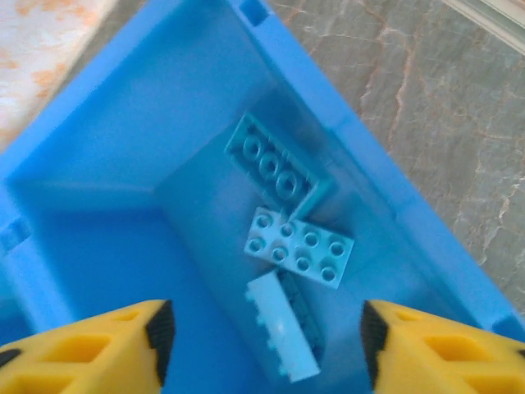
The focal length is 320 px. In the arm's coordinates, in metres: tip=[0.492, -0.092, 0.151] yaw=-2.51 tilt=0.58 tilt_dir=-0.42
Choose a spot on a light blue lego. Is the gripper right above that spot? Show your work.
Light blue lego: pixel (303, 248)
Where the gripper would land: (322, 259)
Gap right in the picture ≈ -0.011 m
Gap up in the picture ≈ 0.007 m
Picture right, in the arm's axes = (cos(yaw), sin(yaw)) = (cos(-2.51), sin(-2.51)) = (-0.807, -0.590)
Picture up, in the arm's axes = (-sin(yaw), cos(yaw)) = (0.590, -0.807)
Move = gap right × picture right + gap up × picture up = -0.011 × (-0.807, -0.590) + 0.007 × (0.590, -0.807) = (0.013, 0.001) m
Goal = tip + move = (0.492, -0.092) + (0.013, 0.001) = (0.505, -0.091) m
Distance to move = √(0.013² + 0.001²) = 0.013 m
Lined up (within 0.02 m)? 0.013 < 0.02, so yes
